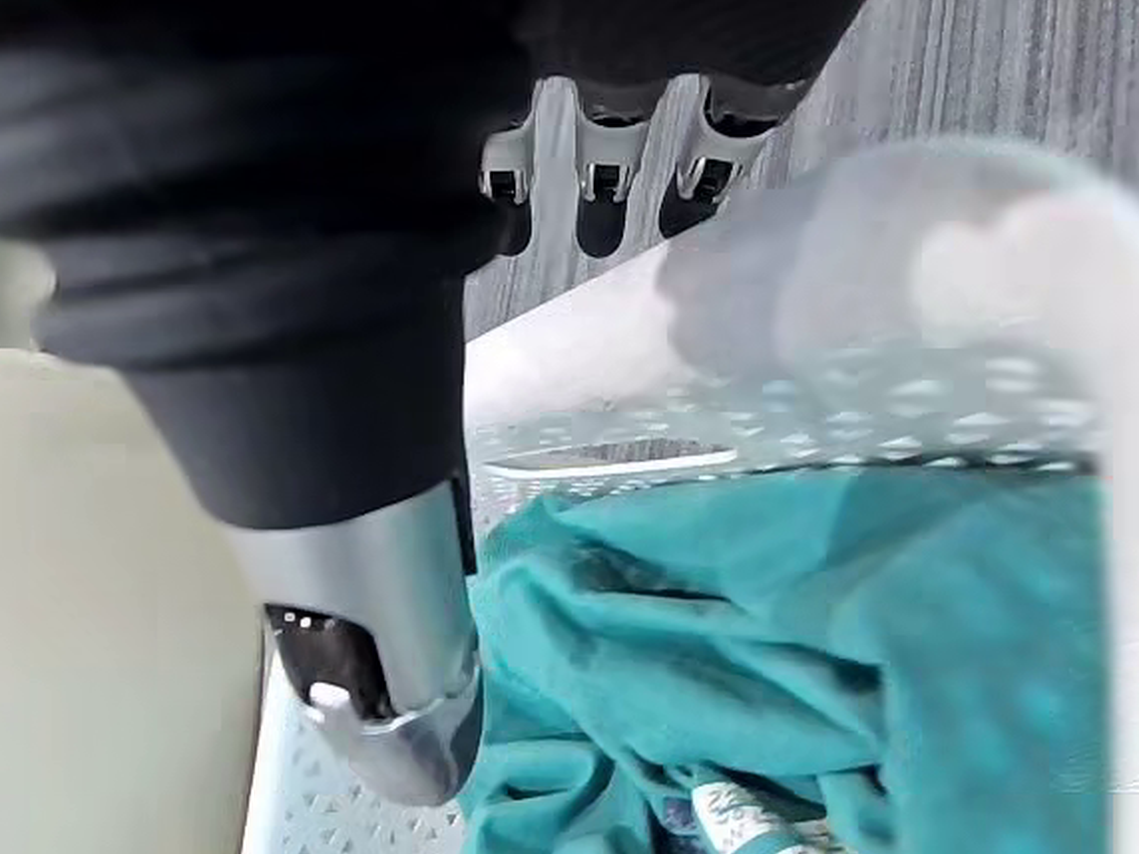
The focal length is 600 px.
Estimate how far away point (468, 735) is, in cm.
8.4
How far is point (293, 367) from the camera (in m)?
0.049
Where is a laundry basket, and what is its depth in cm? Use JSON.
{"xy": [934, 301], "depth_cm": 7.6}
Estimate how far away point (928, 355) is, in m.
0.087
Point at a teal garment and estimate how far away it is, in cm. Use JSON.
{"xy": [869, 647], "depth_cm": 11.8}
